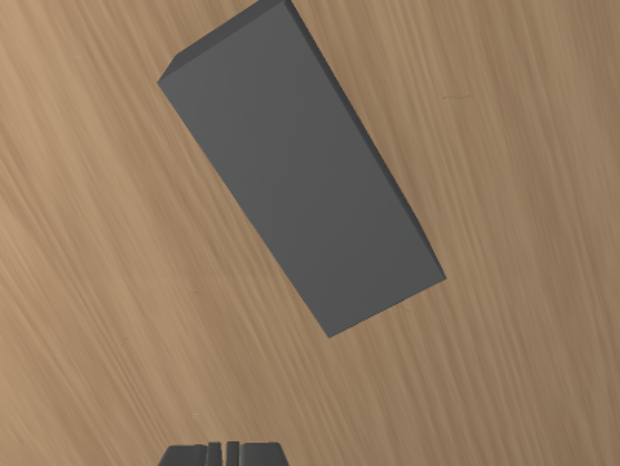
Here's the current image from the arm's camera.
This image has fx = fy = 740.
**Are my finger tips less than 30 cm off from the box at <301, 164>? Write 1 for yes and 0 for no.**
1

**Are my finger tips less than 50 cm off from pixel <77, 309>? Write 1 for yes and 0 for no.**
1

